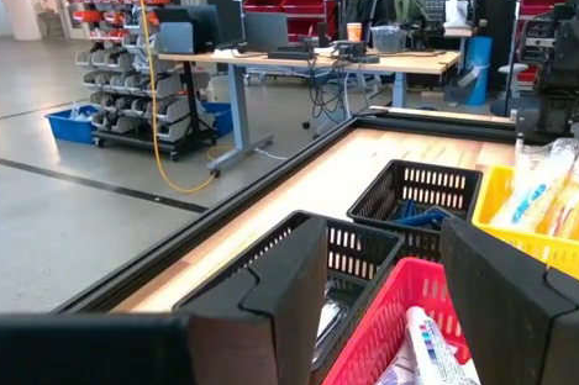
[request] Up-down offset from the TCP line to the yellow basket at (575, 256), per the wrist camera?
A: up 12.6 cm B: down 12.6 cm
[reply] B
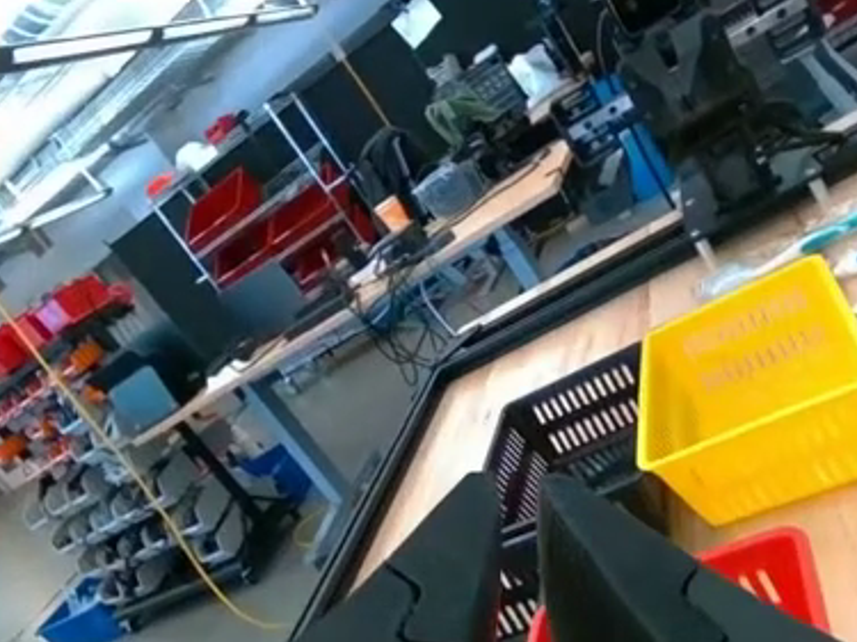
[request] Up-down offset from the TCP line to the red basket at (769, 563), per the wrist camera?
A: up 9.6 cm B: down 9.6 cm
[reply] B
